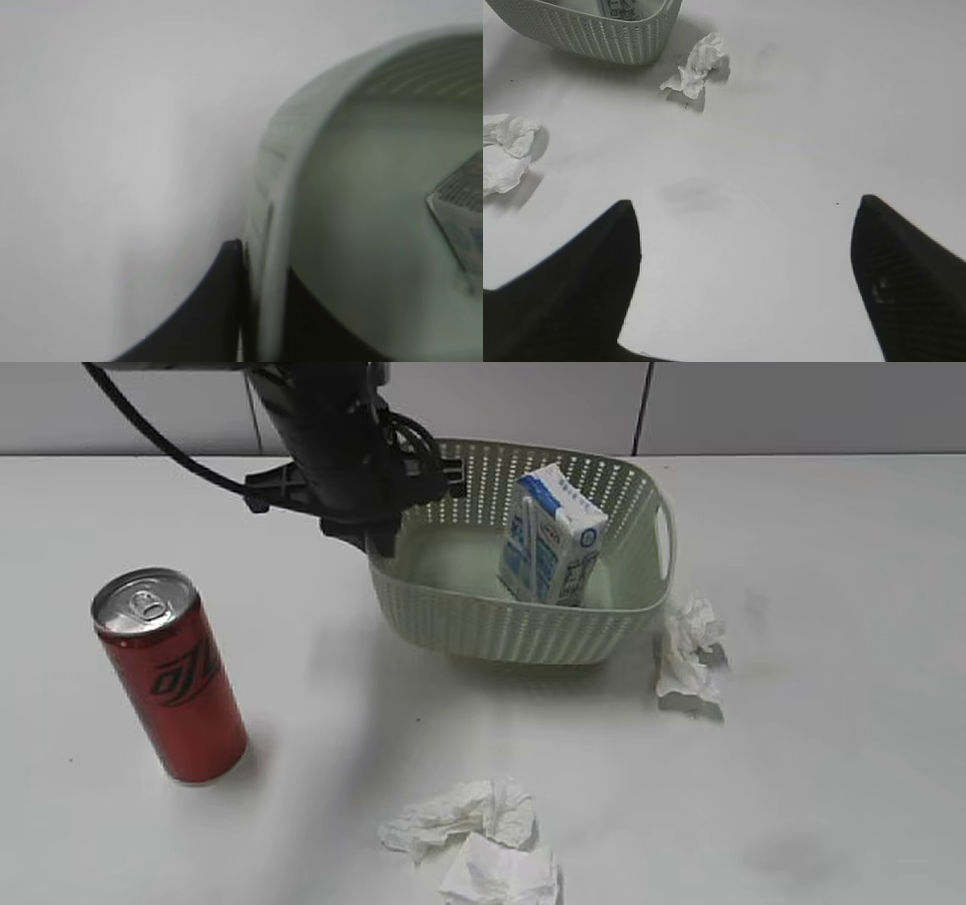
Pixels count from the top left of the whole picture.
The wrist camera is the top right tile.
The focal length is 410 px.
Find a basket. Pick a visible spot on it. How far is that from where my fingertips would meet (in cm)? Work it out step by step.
Where the fingertips would meet: pixel (749, 231), depth ≈ 12.1 cm
Basket: pixel (610, 34), depth ≈ 41.0 cm
Ahead = object depth - fingertip depth = 41.0 - 12.1 = 28.9 cm
Right of the fingertips ≈ -14.1 cm
Down from the fingertips ≈ -13.6 cm
Total distance = √(ahead² + right² + down²) = √(28.9² + (-14.1)² + (-13.6)²) = 34.9 cm
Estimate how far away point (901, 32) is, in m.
0.53
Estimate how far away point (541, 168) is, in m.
0.38
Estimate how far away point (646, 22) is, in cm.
40.2
